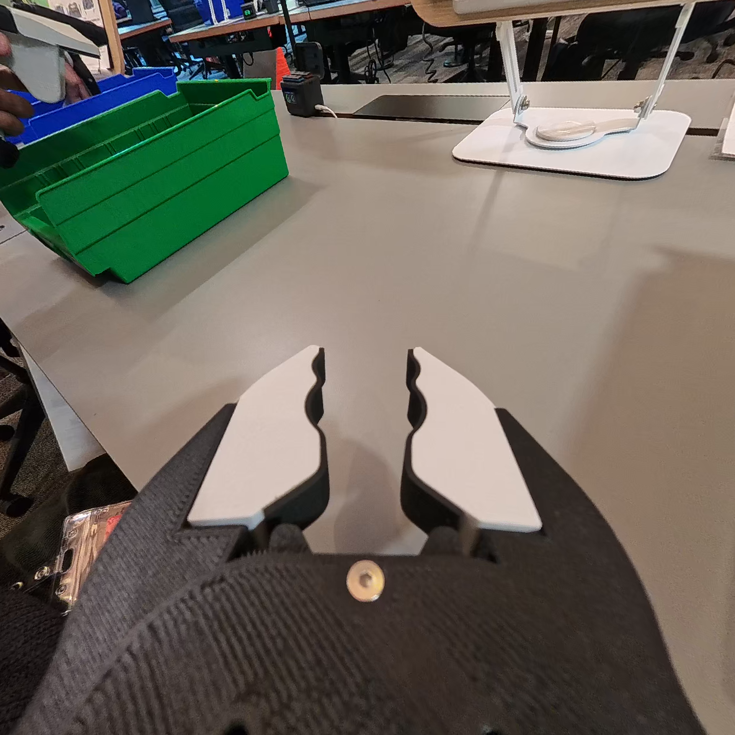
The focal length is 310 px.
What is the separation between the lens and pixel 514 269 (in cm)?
25.8

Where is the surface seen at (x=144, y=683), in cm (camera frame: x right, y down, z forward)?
(-2.9, 4.1, 4.0)

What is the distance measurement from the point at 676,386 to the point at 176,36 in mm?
3418

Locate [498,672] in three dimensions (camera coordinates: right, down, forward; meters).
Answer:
(0.018, 0.041, 0.041)

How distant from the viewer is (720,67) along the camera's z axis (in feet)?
6.71

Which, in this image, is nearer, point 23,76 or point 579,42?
point 23,76

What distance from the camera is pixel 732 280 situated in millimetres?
215

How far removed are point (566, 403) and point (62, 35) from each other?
50.3cm

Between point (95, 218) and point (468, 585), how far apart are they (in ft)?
1.33

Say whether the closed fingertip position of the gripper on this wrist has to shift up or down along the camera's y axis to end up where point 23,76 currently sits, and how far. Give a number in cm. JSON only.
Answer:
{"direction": "up", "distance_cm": 25.4}

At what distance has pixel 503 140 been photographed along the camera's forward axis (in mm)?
394

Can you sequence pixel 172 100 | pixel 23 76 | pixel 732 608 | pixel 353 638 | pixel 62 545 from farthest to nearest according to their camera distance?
pixel 172 100 > pixel 23 76 > pixel 62 545 > pixel 732 608 > pixel 353 638

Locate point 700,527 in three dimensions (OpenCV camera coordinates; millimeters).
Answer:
(151, 73, 140)

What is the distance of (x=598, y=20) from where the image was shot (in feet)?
4.47

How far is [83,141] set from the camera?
0.40 metres

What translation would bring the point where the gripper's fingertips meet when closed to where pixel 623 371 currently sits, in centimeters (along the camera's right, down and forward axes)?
(15.8, 0.9, 4.4)

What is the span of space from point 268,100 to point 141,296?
277 millimetres

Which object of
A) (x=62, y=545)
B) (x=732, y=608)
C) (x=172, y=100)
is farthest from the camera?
(x=172, y=100)

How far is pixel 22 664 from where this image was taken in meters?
0.17

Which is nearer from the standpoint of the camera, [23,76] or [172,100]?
[23,76]

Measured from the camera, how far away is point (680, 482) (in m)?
0.15

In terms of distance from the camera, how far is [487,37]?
82.28 inches

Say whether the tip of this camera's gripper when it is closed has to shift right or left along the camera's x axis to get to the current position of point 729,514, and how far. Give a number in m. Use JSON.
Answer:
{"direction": "right", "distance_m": 0.166}

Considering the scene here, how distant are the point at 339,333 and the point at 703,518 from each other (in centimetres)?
22.8

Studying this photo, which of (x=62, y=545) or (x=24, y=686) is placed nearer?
(x=24, y=686)

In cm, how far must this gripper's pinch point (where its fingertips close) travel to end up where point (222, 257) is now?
28.1

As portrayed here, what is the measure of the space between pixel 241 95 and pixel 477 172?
280 mm
